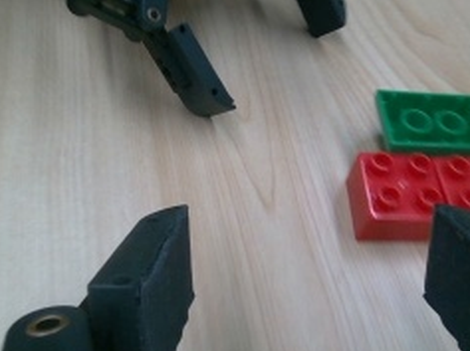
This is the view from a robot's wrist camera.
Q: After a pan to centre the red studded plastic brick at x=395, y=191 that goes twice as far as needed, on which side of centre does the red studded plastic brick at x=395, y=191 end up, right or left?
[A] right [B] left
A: [B]
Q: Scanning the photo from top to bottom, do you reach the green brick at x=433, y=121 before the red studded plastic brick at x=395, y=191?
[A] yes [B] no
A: [A]
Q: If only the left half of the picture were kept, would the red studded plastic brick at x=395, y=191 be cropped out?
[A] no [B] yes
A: [B]
